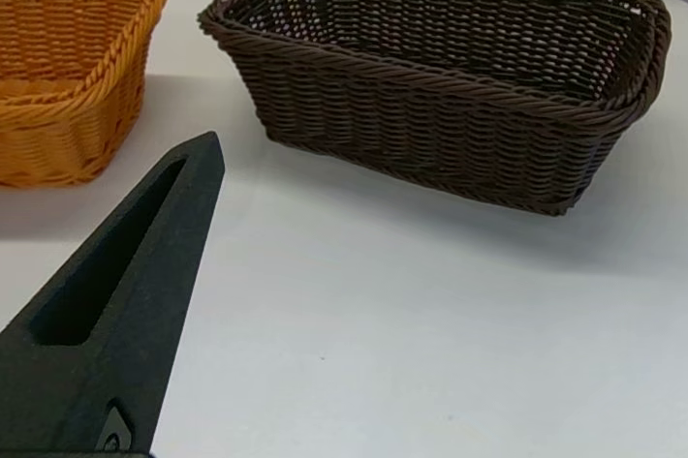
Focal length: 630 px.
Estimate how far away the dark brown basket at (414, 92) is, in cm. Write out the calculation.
True size ~ 26.7 cm
Edge pixels: (199, 21), (644, 112)
Size in the image = sqrt((644 - 199)**2 + (112 - 21)**2) = 454 px
Distance = focal length * true size / size in the image = 630 * 26.7 / 454 = 37.1 cm
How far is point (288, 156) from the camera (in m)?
0.435
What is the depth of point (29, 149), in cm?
37.1
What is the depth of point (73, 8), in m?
0.481
